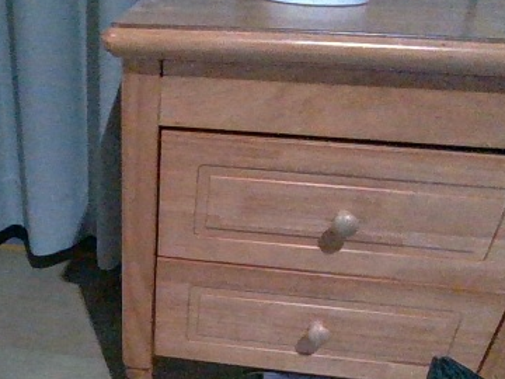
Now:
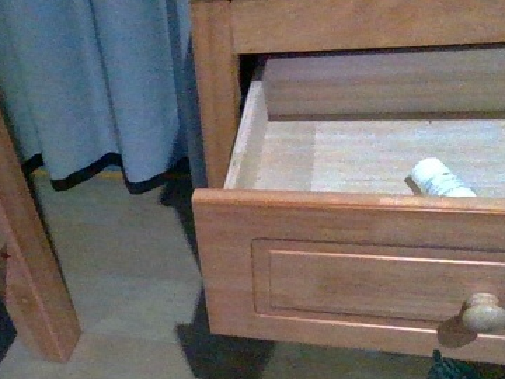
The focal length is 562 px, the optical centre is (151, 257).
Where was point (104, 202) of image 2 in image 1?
[4, 274]
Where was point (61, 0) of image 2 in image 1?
out of view
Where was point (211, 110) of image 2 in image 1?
[133, 176]
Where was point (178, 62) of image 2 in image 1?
[94, 143]
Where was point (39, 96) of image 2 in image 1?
out of view
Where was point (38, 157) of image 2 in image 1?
out of view
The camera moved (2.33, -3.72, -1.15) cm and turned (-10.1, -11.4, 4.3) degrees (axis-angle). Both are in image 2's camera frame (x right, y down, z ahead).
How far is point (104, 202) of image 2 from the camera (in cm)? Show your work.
In image 1: (4, 274)
Lens distortion: small
With the camera's turn undone = (4, 274) rotated by (10.1, 11.4, -4.3) degrees = (116, 182)
Parallax in y = 182 - 202 = -20 px
Pixels from centre = 182 - 257 = -75 px
Depth = (focal length * move down - pixels from centre * move ahead) / parallax = (562 * (-3.72) - (-75) * (-1.15)) / (-20) = (-2090.64 - 86.25) / (-20) = -2176.89 / (-20) = 108.8 cm
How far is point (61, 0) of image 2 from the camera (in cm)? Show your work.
In image 1: out of view, so can't triangulate
Depth ≈ 88.5 cm
